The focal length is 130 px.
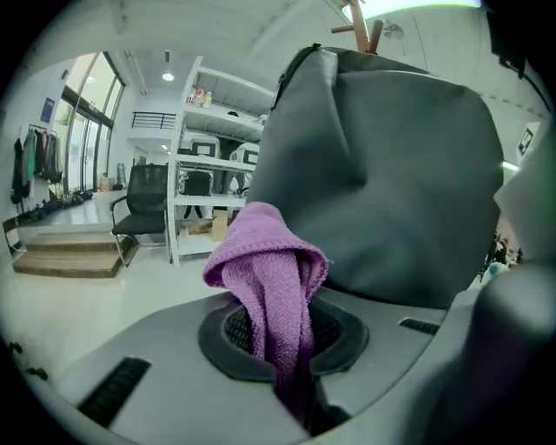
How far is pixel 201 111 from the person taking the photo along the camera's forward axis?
31.10 inches

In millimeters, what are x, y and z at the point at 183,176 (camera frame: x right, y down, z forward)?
(-947, -448, 1108)

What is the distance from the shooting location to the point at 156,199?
109.9cm

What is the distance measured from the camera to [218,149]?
1.144m

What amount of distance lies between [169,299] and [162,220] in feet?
2.248

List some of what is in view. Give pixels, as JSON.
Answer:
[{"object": "purple cloth", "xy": [269, 279]}, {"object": "grey backpack", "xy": [392, 173]}]

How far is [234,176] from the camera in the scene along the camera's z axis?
1.755 meters

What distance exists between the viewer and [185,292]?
2.761 feet

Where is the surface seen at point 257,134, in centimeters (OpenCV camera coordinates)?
(-23.5, -97.9, 131.6)

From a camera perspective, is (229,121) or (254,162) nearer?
(229,121)

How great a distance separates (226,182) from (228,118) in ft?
2.889

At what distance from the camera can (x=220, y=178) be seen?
162.0 centimetres

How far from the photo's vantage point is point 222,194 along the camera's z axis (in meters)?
1.704

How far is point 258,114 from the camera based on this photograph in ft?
4.907

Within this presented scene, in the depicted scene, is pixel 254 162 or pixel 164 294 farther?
pixel 254 162

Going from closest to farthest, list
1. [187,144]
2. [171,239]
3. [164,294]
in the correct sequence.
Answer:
[164,294] < [171,239] < [187,144]

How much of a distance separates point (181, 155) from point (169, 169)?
0.140 meters

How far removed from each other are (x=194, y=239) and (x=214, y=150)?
0.940 meters
